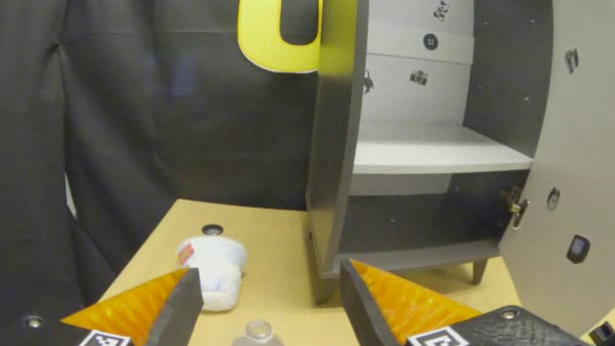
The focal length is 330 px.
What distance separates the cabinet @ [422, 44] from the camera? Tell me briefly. Looks like 63.6 cm.
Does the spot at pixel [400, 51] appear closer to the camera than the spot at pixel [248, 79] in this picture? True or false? true
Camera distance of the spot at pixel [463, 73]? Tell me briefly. It's 67.4 cm away.
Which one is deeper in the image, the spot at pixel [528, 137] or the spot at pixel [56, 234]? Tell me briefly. I think the spot at pixel [56, 234].
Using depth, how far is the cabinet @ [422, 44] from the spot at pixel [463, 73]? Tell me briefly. 13.5 cm or so.
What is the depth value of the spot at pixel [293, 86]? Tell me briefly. Maybe 80.6 cm.
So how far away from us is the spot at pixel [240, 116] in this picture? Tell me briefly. Estimated at 81.2 cm.
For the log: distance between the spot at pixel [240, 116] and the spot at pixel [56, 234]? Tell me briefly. Straight line: 69.3 cm.
